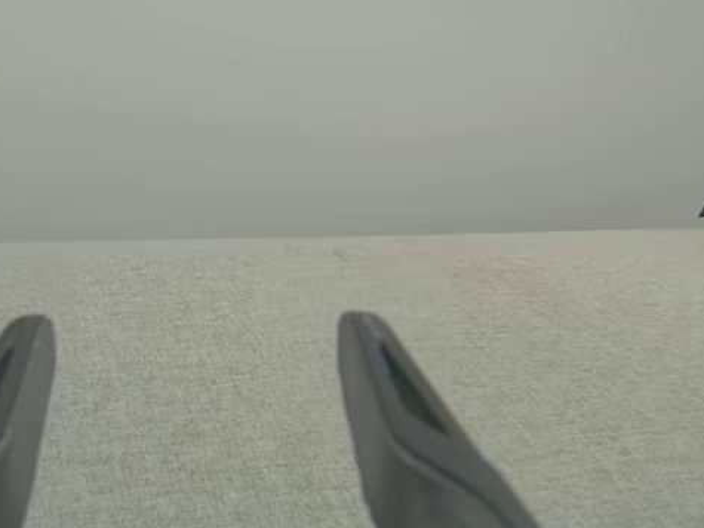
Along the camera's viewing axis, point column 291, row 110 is 61.8 centimetres out.
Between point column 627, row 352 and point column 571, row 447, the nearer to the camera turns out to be point column 571, row 447.
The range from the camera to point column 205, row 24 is 54.9 centimetres.
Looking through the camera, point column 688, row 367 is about 39.3 centimetres away.
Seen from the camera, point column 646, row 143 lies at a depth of 77.9 centimetres.
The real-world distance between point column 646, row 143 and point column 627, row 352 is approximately 44.3 centimetres.
